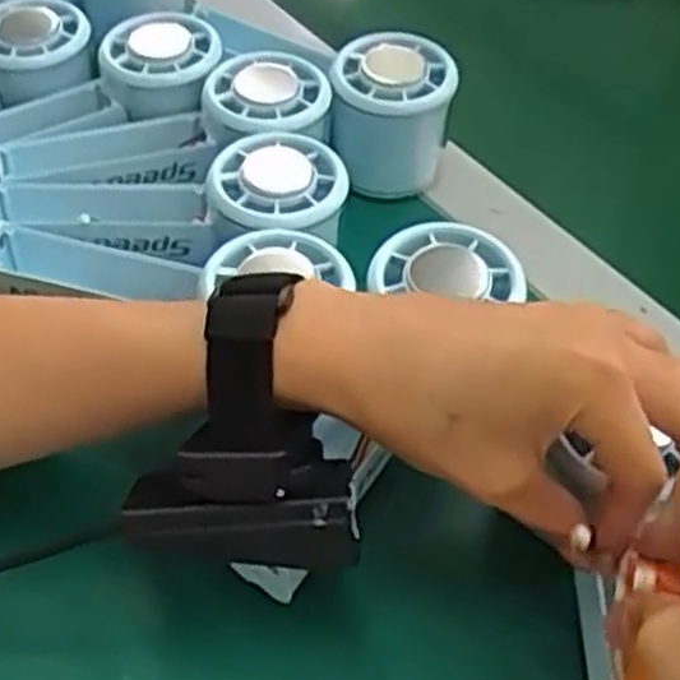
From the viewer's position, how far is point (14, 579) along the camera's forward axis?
33.6 cm

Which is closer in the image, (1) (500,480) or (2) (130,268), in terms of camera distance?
(1) (500,480)

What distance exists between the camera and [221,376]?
29.4 centimetres

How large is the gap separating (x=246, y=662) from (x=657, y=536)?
5.48 inches

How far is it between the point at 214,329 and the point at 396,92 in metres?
0.192

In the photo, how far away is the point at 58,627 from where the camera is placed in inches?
12.83

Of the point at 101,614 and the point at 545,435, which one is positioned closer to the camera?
the point at 545,435

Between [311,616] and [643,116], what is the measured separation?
767mm

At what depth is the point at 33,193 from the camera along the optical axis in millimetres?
412

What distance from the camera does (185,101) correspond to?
0.441 m

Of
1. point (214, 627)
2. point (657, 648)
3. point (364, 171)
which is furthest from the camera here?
point (364, 171)

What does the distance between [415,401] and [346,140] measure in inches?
7.98

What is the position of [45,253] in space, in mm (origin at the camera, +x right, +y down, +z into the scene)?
(-123, -36, 393)

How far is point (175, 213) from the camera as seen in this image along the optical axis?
0.408 meters

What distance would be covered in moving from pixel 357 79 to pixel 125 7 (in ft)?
0.465

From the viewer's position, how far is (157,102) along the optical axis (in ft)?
1.452

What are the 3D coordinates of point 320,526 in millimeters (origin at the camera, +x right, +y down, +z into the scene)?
(-6, 55, 284)

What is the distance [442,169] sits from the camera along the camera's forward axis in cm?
49.2

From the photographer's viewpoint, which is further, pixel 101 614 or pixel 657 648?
pixel 101 614

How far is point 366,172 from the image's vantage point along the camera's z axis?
45.8cm

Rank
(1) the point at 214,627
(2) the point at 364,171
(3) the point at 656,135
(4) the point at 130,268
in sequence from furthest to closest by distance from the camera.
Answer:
(3) the point at 656,135, (2) the point at 364,171, (4) the point at 130,268, (1) the point at 214,627

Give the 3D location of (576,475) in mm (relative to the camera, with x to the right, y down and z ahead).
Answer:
(75, 43, 314)

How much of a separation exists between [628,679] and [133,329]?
18.2 cm
